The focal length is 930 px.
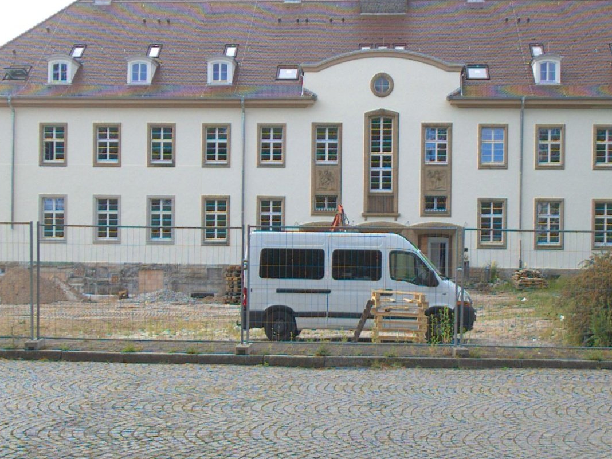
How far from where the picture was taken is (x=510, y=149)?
48610 mm

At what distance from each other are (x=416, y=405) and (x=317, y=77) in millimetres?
40741

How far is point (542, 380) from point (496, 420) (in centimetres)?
358

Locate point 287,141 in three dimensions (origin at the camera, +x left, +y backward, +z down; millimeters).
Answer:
(944, -49586, -4458)

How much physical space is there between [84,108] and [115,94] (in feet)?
6.01

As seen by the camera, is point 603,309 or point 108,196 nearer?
point 603,309

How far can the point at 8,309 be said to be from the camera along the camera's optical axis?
114 ft

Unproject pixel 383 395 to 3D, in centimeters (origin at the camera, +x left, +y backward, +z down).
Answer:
(-88, -1047, 181)

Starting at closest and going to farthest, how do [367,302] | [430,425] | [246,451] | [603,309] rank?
1. [246,451]
2. [430,425]
3. [603,309]
4. [367,302]

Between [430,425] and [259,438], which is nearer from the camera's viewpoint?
[259,438]

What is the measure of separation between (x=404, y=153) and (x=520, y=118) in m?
6.32

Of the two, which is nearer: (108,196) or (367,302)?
(367,302)

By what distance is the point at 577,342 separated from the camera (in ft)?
51.9

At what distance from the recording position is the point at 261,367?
1405 cm

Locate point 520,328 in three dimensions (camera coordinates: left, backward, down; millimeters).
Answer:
(-5314, -22714, 2320)

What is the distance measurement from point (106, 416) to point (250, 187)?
134 feet

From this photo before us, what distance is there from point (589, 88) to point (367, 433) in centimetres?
4403

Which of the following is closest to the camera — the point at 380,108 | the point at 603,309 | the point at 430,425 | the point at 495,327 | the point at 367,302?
the point at 430,425

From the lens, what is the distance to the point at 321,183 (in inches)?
1943

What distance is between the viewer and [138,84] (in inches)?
2022

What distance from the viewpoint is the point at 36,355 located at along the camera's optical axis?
15.1 m

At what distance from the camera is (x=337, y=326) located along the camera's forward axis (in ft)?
67.7

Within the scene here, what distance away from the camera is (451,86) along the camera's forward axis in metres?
49.0
